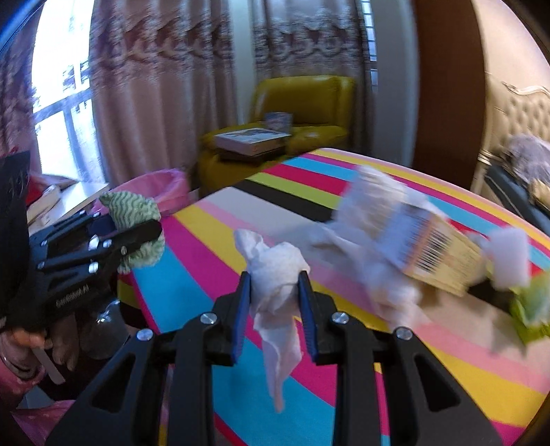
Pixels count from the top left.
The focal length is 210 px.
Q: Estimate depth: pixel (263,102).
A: 1574 millimetres
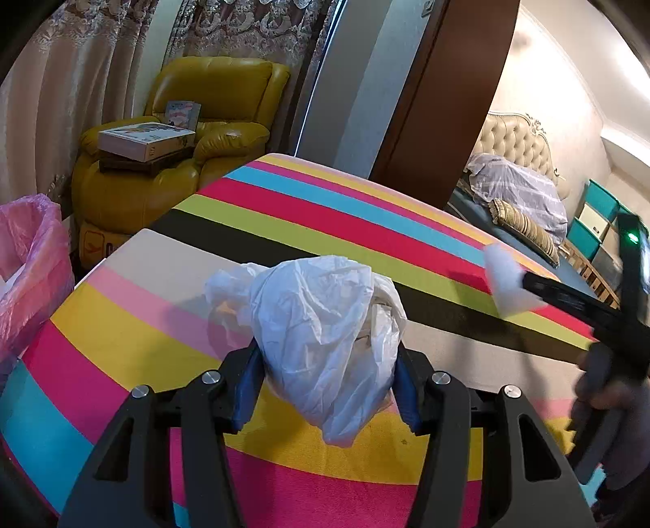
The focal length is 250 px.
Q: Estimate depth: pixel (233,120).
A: 1113 millimetres
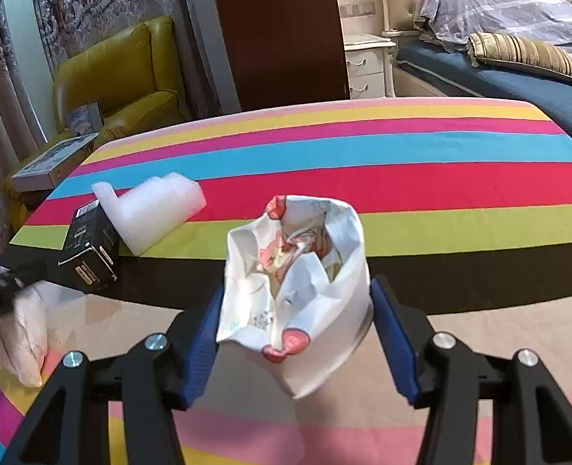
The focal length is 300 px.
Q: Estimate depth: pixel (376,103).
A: 366 millimetres
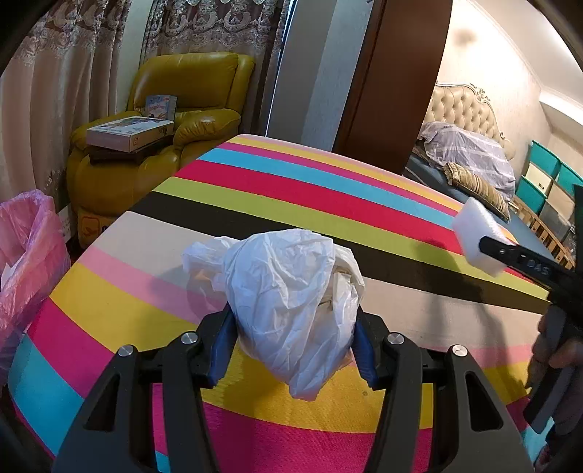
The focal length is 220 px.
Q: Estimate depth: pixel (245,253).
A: 101 millimetres
